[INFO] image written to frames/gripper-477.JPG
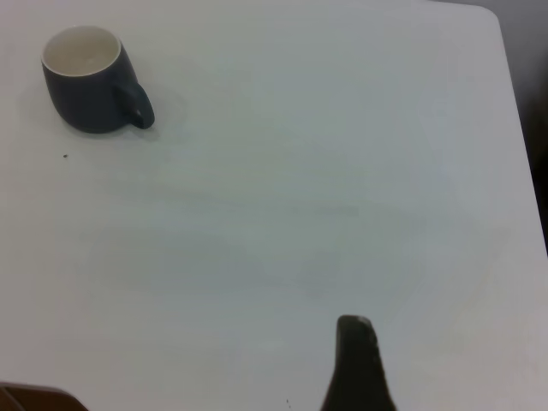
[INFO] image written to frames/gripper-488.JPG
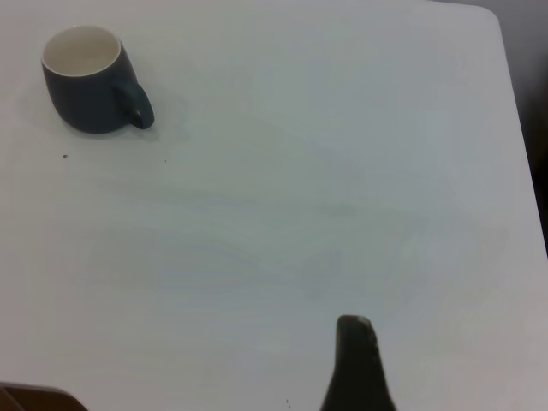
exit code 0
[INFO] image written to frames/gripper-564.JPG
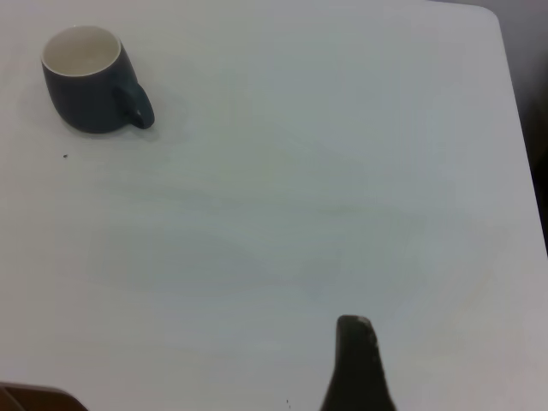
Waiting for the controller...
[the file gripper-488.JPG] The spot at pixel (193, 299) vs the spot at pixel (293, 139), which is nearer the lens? The spot at pixel (193, 299)
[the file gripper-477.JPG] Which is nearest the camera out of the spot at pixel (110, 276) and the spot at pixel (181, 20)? The spot at pixel (110, 276)
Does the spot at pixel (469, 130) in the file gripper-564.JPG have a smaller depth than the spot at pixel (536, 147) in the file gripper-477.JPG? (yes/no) Yes
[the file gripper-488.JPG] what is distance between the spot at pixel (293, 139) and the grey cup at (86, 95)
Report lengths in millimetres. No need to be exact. 228 mm
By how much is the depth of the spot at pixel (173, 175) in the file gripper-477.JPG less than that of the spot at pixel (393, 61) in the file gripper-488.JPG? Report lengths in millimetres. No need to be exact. 103 mm
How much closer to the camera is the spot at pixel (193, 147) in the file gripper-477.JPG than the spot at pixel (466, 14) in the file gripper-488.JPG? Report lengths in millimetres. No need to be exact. 132 mm
